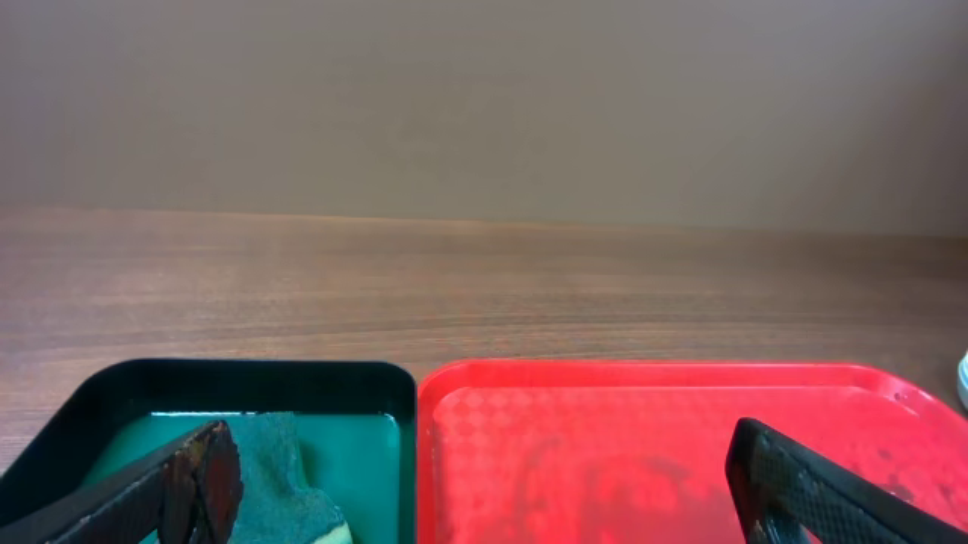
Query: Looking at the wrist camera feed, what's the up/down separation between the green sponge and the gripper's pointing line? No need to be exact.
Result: down by 5 in
